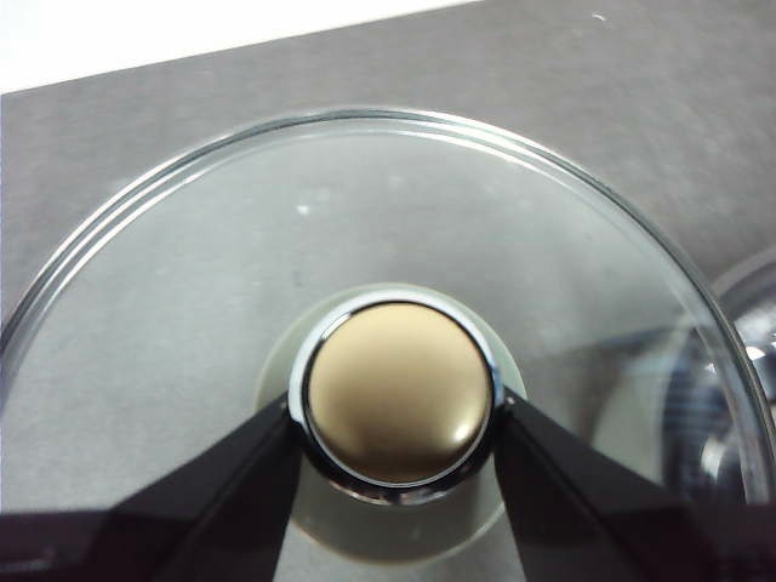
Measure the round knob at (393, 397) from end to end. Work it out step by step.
Actual size: about 3.5 cm
Edges: (335, 456), (462, 329)
Size in the image = sqrt((462 - 335)^2 + (456 - 329)^2) = 180 px
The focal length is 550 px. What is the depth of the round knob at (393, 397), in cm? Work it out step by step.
Distance from the camera = focal length * actual size / size in the image = 550 * 3.5 / 180 = 10.7 cm
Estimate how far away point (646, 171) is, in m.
0.464
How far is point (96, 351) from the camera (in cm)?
45.0
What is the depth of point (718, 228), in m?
0.431
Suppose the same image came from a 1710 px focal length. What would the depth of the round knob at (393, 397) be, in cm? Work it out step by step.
Distance from the camera = focal length * actual size / size in the image = 1710 * 3.5 / 180 = 33.2 cm
